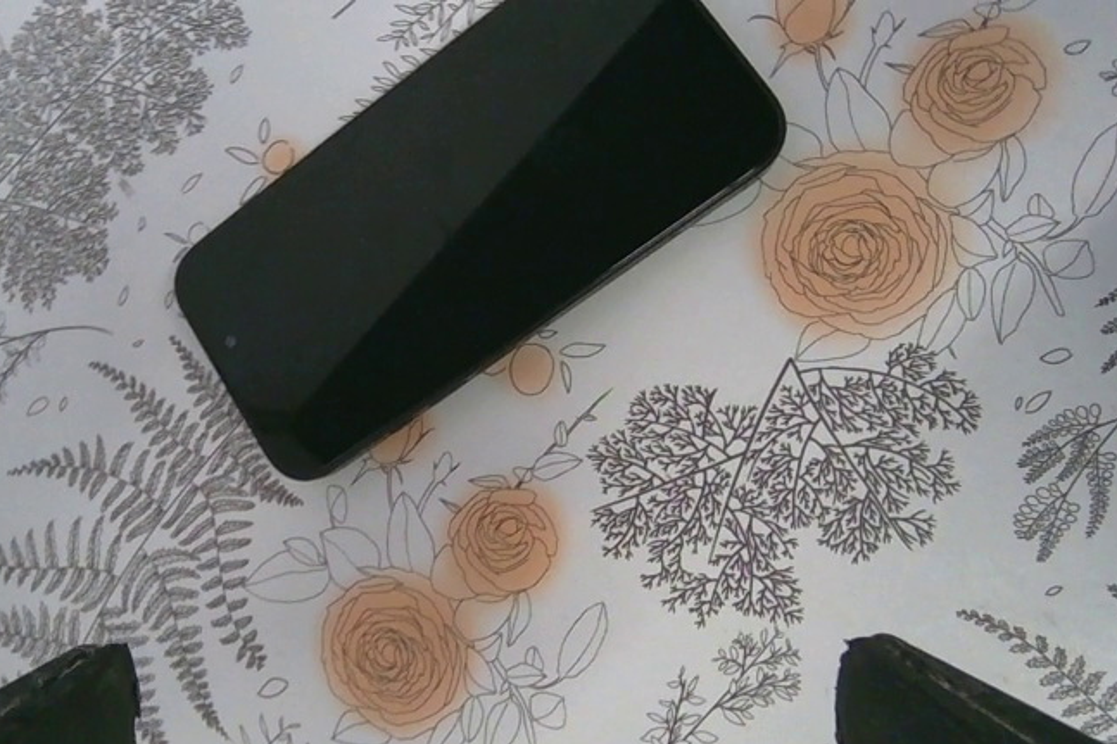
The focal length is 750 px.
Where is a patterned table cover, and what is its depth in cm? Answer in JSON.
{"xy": [843, 439], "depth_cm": 16.6}
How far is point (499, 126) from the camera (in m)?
0.182
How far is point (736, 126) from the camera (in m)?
0.170
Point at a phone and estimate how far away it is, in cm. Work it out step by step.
Pixel: (589, 119)
Endpoints: (390, 91), (550, 318)
Apparent size = √((550 − 390)² + (318 − 91)²) = 278 px
Real size ≈ 7.2 cm
Distance = focal length × real size ÷ apparent size = 750 × 7.2 ÷ 278 = 19.4 cm
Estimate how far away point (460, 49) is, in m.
0.186
